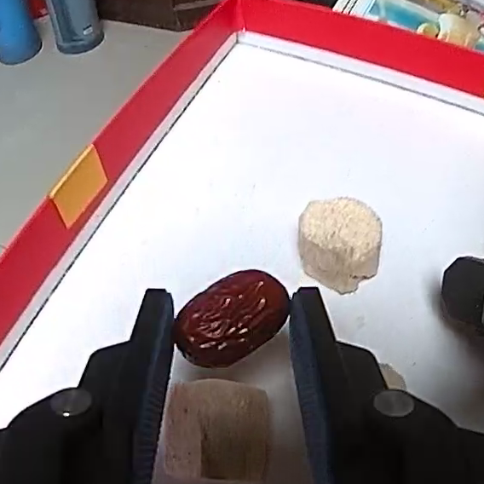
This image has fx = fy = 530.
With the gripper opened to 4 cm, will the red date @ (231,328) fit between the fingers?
yes
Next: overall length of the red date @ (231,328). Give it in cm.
2.8
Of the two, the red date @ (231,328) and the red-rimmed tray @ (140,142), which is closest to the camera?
red date
